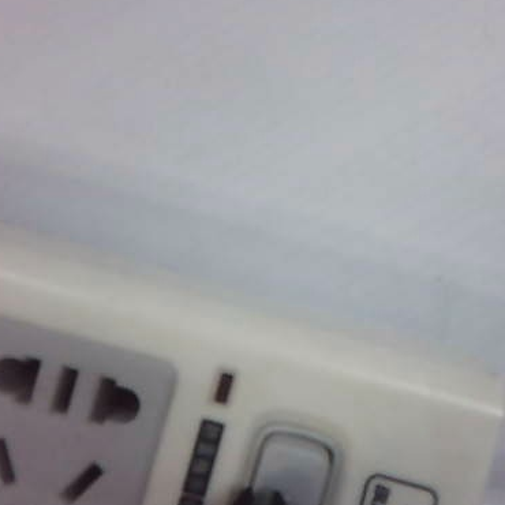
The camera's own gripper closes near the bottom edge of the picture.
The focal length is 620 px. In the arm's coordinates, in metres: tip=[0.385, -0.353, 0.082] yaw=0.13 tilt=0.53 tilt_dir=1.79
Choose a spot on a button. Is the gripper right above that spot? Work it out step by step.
Button: at (288, 474)
Going straight down, the gripper lands at: (267, 484)
Gap right in the image ≈ 0.003 m
Gap up in the image ≈ 0.002 m
Image right, in the arm's axes = (cos(yaw), sin(yaw)) = (cos(0.13), sin(0.13)) = (0.992, 0.130)
Image up, in the arm's axes = (-sin(yaw), cos(yaw)) = (-0.130, 0.992)
Move = gap right * image right + gap up * image up = 0.003 * (0.992, 0.130) + 0.002 * (-0.130, 0.992) = (0.003, 0.002) m
New position = tip + move = (0.385, -0.353) + (0.003, 0.002) = (0.388, -0.351) m
Length of the move = sqrt(0.003^2 + 0.002^2) = 0.004 m
Lined up (within 0.02 m)? 0.004 < 0.02, so yes
